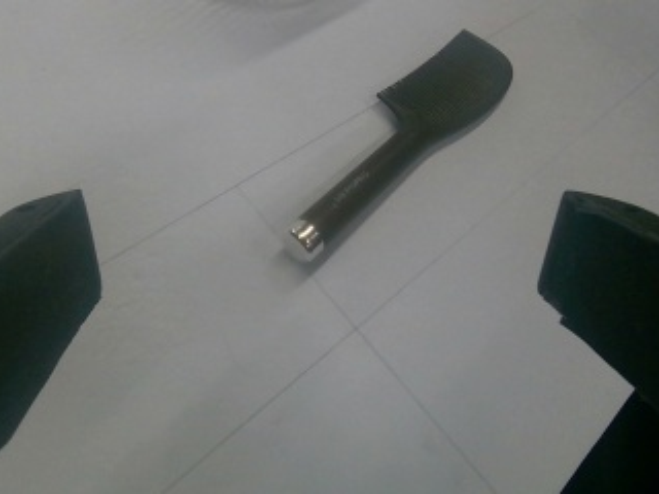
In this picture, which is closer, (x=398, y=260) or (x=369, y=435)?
(x=369, y=435)

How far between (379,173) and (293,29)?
12.2cm

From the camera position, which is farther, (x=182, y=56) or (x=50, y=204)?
(x=182, y=56)

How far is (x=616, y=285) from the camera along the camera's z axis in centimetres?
8.0

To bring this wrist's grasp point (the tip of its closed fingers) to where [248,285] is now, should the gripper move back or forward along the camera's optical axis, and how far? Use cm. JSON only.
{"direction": "forward", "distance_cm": 9.7}

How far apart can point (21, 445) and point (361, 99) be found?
23.9cm

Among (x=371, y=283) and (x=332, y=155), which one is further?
(x=332, y=155)

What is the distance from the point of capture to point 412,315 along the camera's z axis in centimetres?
21.9

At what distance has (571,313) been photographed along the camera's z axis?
0.089 m

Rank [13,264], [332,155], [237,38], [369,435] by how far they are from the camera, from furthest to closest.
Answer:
[237,38], [332,155], [369,435], [13,264]

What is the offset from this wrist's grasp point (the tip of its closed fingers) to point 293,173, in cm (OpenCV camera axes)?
(-1.5, -3.4, 12.9)

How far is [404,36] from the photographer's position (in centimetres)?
30.2

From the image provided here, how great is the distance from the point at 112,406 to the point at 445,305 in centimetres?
15.7

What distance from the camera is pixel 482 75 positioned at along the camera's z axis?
0.961ft

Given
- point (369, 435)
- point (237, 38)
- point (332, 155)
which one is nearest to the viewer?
point (369, 435)

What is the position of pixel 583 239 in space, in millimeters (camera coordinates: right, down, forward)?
(46, -1, 85)

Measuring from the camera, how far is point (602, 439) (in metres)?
0.215

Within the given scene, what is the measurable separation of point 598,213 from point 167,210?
180 mm

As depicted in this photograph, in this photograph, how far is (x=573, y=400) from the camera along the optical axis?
0.725 ft

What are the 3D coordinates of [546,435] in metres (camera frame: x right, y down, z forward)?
(0.098, 0.085, 0.210)

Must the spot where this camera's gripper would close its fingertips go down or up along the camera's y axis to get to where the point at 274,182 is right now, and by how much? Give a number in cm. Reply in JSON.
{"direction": "up", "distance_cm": 2.9}

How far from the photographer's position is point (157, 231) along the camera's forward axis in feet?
0.673

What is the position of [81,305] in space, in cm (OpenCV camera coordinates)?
(-4.6, 1.1, 7.9)

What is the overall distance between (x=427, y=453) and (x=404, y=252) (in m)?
0.094

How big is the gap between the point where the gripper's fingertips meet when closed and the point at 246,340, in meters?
0.103

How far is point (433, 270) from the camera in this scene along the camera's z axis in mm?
232

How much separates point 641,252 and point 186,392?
0.530 feet
